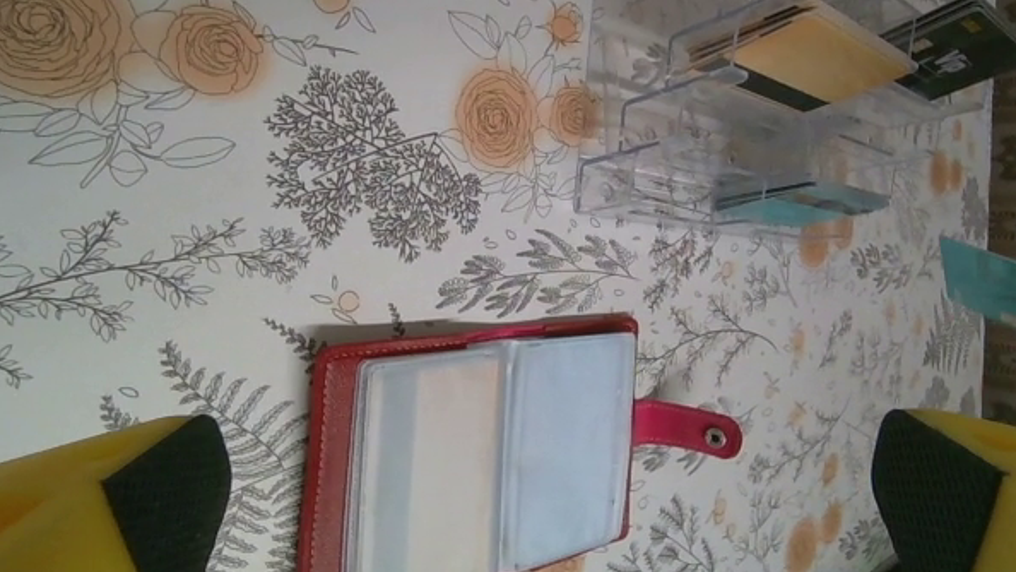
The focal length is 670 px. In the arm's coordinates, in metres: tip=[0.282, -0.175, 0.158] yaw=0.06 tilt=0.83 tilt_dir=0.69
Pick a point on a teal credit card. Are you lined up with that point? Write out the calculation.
Teal credit card: pixel (1015, 293)
Where the gripper would land, going straight down: (236, 316)
Gap right in the image ≈ 0.242 m
Gap up in the image ≈ -0.006 m (as if seen from straight overhead; perspective puts the point's pixel above the landing spot)
Image right, in the arm's axes = (cos(yaw), sin(yaw)) = (cos(0.06), sin(0.06)) = (0.998, 0.060)
Image up, in the arm's axes = (-sin(yaw), cos(yaw)) = (-0.060, 0.998)
Move = gap right × image right + gap up × image up = 0.242 × (0.998, 0.060) + (-0.006) × (-0.060, 0.998) = (0.242, 0.009) m
New position = tip + move = (0.282, -0.175) + (0.242, 0.009) = (0.524, -0.166) m
Length of the move = √(0.242² + 0.009²) = 0.242 m
Lined up (within 0.02 m)? 0.242 ≥ 0.02, so no
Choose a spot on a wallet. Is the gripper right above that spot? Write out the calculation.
Wallet: pixel (467, 464)
Where the gripper would land, going straight down: (236, 316)
Gap right in the image ≈ 0.078 m
Gap up in the image ≈ -0.065 m
Image right, in the arm's axes = (cos(yaw), sin(yaw)) = (cos(0.06), sin(0.06)) = (0.998, 0.060)
Image up, in the arm's axes = (-sin(yaw), cos(yaw)) = (-0.060, 0.998)
Move = gap right × image right + gap up × image up = 0.078 × (0.998, 0.060) + (-0.065) × (-0.060, 0.998) = (0.082, -0.060) m
New position = tip + move = (0.282, -0.175) + (0.082, -0.060) = (0.364, -0.235) m
Length of the move = √(0.082² + (-0.060)²) = 0.102 m
Lined up (within 0.02 m)? 0.102 ≥ 0.02, so no
